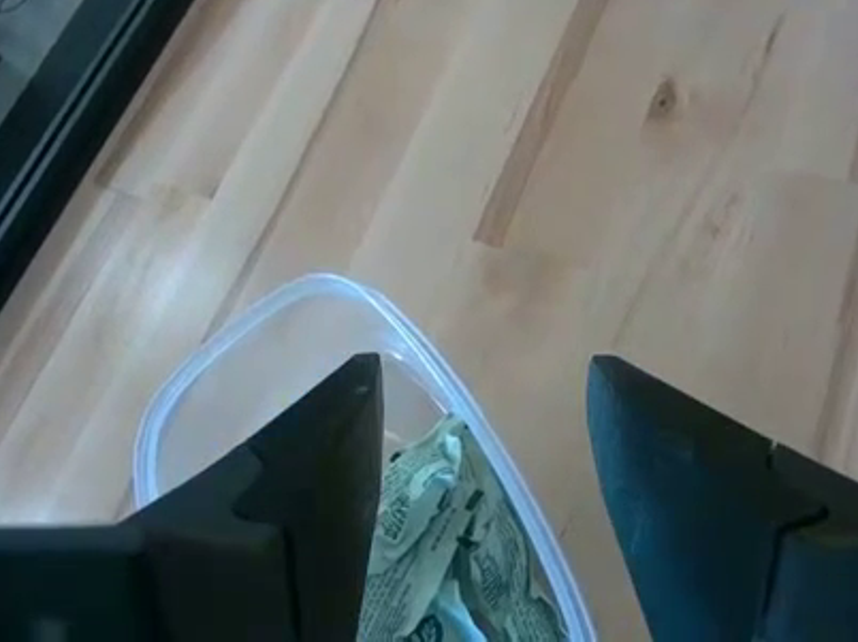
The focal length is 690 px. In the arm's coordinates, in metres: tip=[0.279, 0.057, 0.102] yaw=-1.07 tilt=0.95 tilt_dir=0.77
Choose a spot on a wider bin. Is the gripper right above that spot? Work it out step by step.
Wider bin: pixel (325, 318)
Where the gripper would land: (590, 513)
Gap right in the picture ≈ -0.088 m
Gap up in the picture ≈ 0.075 m
Picture right, in the arm's axes = (cos(yaw), sin(yaw)) = (cos(-1.07), sin(-1.07)) = (0.480, -0.877)
Picture up, in the arm's axes = (-sin(yaw), cos(yaw)) = (0.877, 0.480)
Move = gap right × picture right + gap up × picture up = -0.088 × (0.480, -0.877) + 0.075 × (0.877, 0.480) = (0.024, 0.113) m
New position = tip + move = (0.279, 0.057) + (0.024, 0.113) = (0.303, 0.170) m
Distance to move = √(0.024² + 0.113²) = 0.116 m
Lined up (within 0.02 m)? 0.116 ≥ 0.02, so no
